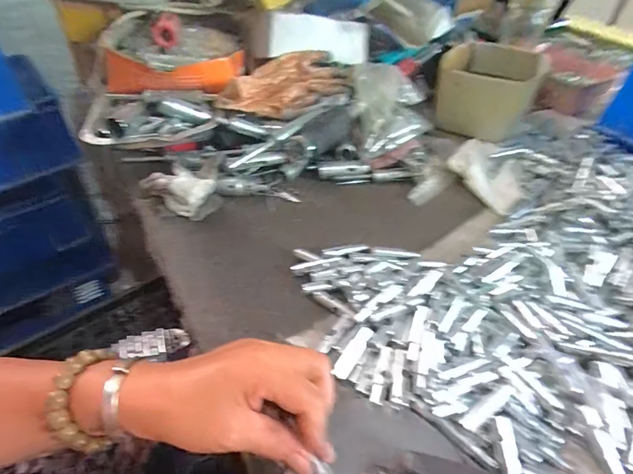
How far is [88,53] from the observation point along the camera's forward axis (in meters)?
0.60

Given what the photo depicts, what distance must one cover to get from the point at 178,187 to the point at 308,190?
0.17 metres

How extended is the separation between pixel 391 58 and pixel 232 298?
0.49 m

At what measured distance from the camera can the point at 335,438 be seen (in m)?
0.28

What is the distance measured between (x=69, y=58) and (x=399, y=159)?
2.432 feet

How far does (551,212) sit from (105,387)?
1.634ft

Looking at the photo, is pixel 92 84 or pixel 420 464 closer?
pixel 420 464

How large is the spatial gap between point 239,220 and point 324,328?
18.2cm

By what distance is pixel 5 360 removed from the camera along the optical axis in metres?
0.30

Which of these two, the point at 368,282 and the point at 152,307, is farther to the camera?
the point at 152,307

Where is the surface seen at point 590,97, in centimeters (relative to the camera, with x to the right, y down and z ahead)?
(50.8, -26.0, 70.1)

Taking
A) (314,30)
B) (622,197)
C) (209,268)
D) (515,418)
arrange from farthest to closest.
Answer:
1. (314,30)
2. (622,197)
3. (209,268)
4. (515,418)

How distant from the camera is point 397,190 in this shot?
1.707 ft

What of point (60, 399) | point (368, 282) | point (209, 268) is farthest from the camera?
point (209, 268)

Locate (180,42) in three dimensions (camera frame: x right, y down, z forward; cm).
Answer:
(-19.1, -27.2, 52.9)

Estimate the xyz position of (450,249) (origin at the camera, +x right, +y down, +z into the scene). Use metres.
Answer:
(0.159, 0.015, 0.447)

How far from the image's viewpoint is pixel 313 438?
0.825 ft

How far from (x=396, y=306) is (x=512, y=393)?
113 mm

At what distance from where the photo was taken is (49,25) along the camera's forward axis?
0.72 m

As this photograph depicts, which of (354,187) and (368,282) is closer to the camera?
(368,282)

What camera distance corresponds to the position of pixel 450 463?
26.2cm

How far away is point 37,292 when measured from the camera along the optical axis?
832 mm

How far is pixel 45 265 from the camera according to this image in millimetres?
805
